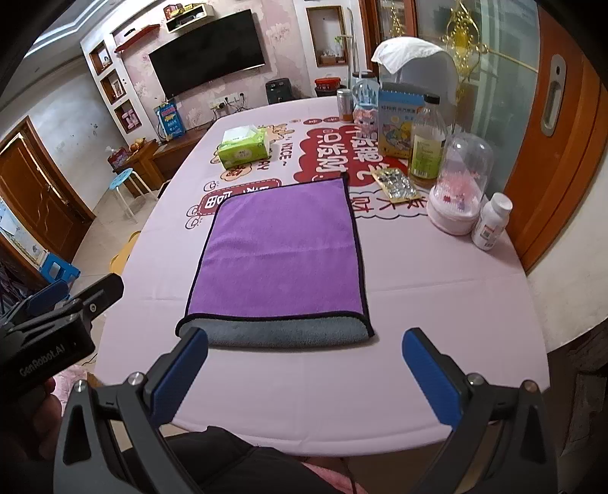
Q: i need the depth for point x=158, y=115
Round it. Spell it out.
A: seventy-one inches
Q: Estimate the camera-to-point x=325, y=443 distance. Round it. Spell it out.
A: nine inches
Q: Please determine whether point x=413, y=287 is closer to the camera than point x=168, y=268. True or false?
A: true
